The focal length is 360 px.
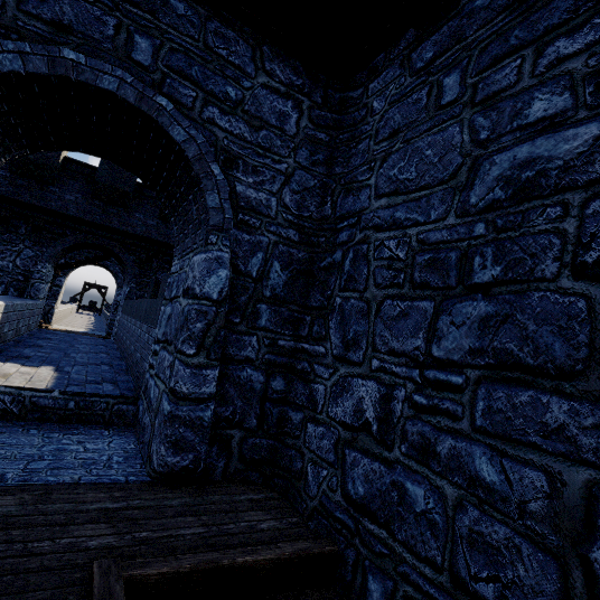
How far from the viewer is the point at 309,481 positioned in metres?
4.20

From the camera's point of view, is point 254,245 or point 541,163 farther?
point 254,245

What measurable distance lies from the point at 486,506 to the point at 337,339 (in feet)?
7.28

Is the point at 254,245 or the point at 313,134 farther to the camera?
the point at 313,134

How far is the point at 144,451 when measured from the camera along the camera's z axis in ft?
15.1

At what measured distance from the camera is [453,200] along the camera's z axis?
330 cm

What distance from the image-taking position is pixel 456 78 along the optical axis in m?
3.61

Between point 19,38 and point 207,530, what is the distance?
5.13 meters

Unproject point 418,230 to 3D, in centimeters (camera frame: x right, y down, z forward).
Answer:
(118, -71, 360)

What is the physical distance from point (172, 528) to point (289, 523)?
1160 mm

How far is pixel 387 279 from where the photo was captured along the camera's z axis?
12.5 ft

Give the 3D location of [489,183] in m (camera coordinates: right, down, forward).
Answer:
(1.60, -0.99, 3.02)

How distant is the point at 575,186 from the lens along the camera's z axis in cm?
244

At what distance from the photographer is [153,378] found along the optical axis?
516 cm

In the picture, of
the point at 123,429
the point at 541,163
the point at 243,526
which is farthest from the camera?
the point at 123,429

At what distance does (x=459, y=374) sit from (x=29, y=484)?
4188 millimetres

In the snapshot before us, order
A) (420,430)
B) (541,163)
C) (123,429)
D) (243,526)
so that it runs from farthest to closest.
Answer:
(123,429) → (243,526) → (420,430) → (541,163)

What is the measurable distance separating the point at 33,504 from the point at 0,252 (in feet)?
43.0

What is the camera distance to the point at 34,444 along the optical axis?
442cm

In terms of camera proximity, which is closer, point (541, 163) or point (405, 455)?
point (541, 163)

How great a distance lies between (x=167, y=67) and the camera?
4.19 metres

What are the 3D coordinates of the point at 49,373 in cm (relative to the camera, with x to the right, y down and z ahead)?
(-449, 131, 638)

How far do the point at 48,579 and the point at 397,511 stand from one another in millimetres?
2597
